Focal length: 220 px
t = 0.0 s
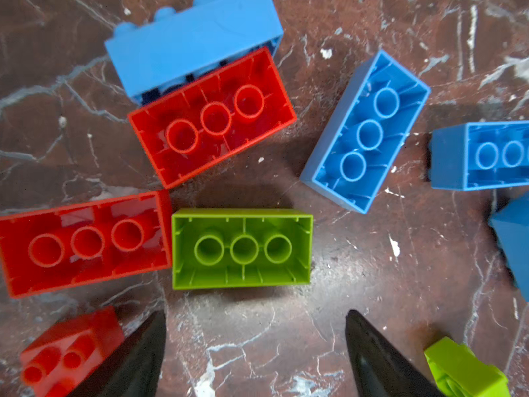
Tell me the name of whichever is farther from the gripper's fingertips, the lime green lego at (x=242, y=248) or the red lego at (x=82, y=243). the red lego
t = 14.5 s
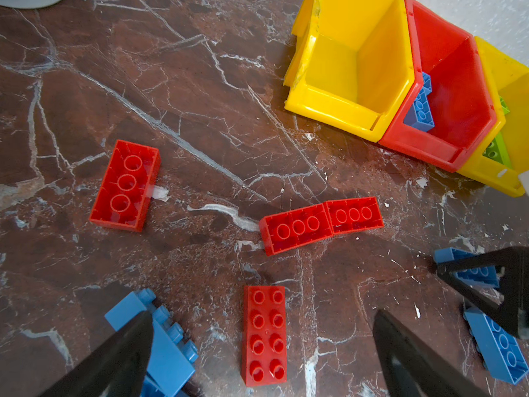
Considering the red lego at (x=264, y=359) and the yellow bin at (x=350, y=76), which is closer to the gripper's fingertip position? the red lego
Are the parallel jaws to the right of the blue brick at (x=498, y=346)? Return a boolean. false
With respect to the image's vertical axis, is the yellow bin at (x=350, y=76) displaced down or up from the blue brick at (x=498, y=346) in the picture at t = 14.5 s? up
